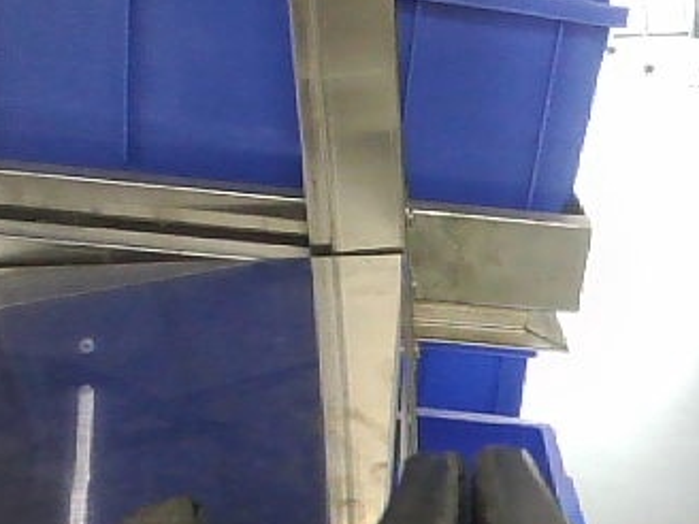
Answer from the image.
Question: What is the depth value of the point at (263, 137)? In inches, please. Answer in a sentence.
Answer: In this image, the depth of the point at (263, 137) is roughly 29.4 in.

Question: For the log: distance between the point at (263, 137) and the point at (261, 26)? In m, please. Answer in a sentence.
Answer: In the real scene, the point at (263, 137) and the point at (261, 26) are separated by 0.077 m, point to point.

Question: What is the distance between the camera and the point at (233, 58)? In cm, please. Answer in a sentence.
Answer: Along the camera's viewing axis, the point at (233, 58) is 72.6 cm out.

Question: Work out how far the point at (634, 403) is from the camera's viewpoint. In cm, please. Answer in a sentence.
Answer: Seen from the camera, the point at (634, 403) lies at a depth of 229.9 cm.

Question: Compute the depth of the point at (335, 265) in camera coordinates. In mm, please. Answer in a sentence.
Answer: The point at (335, 265) has a depth from the camera of 658 mm.

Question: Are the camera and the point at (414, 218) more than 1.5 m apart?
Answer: no

